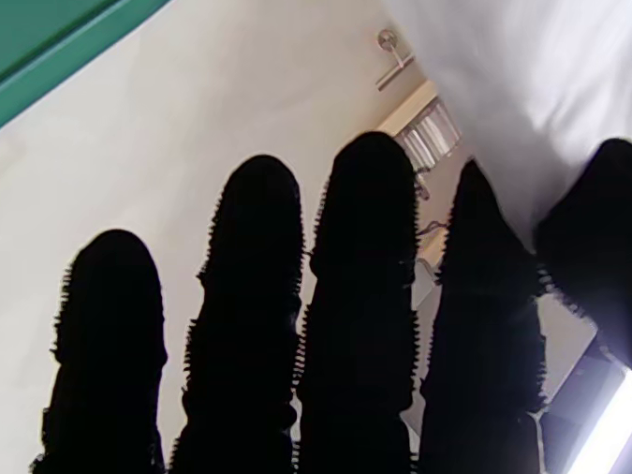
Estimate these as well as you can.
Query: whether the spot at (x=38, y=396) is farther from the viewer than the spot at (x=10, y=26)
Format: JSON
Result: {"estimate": true}
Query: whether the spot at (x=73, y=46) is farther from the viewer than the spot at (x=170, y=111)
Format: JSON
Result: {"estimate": false}
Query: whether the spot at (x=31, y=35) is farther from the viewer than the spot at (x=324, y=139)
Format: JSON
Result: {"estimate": false}
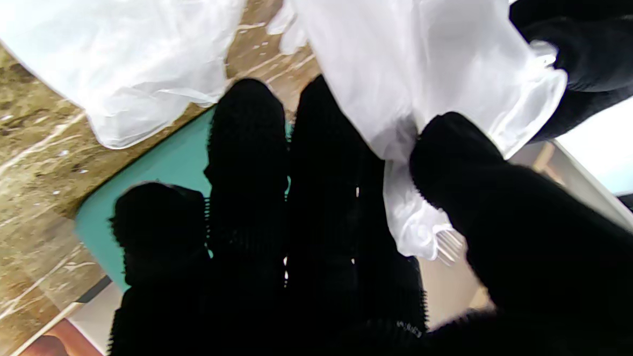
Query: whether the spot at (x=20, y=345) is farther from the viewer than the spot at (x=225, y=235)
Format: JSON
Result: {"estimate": true}
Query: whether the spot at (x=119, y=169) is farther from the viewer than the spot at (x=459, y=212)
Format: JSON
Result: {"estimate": true}
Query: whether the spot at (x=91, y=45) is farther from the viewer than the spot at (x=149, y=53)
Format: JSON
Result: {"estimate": false}
